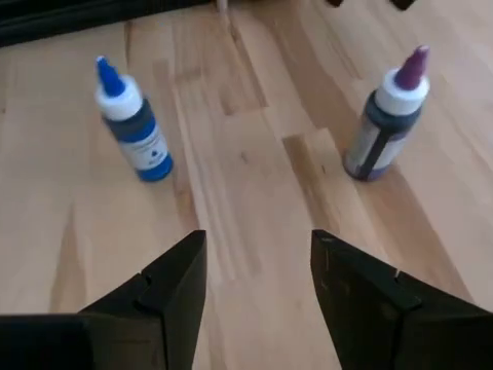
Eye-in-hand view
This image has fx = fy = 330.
The end effector points straight at the bottle at pixel [127, 116] after shifting 7.9 cm left and 2.1 cm up.
The forward distance from the fingertips along the gripper's pointing direction to the bottle at pixel [127, 116] is 12.7 cm.
